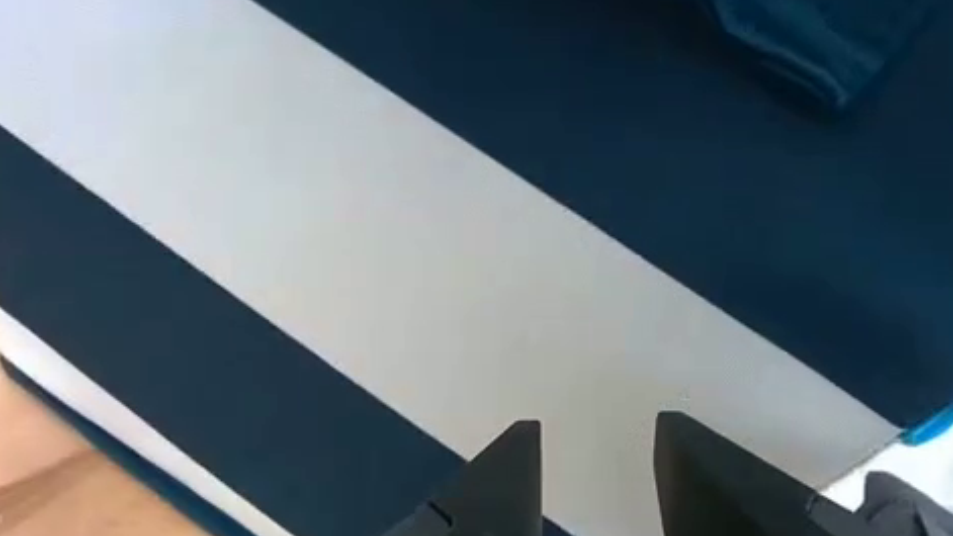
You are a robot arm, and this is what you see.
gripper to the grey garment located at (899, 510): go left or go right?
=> That's right.
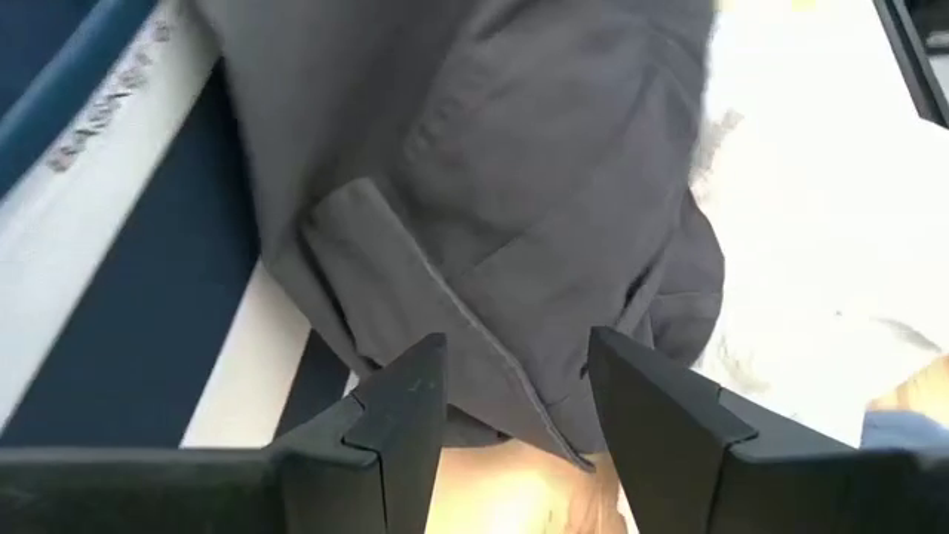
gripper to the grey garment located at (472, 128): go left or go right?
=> That's left.
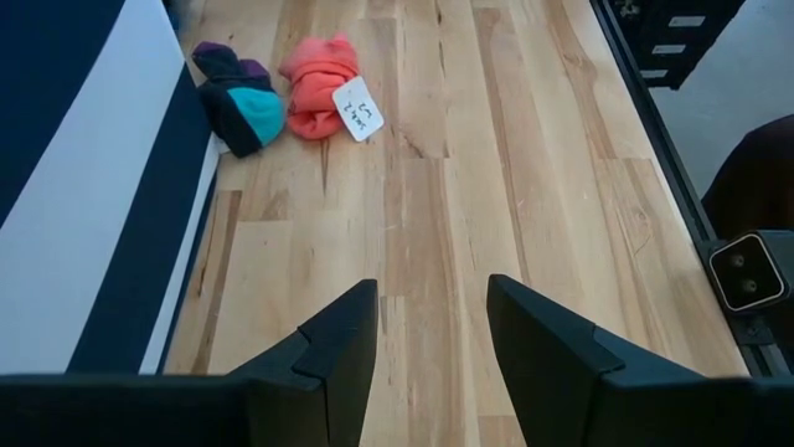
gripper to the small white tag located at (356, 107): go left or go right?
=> That's left.
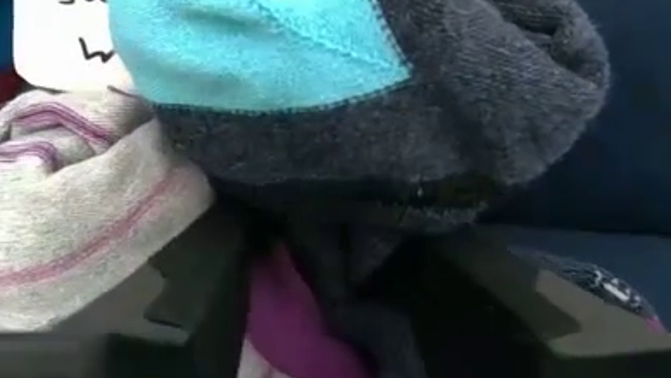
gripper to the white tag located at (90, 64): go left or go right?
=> That's left.
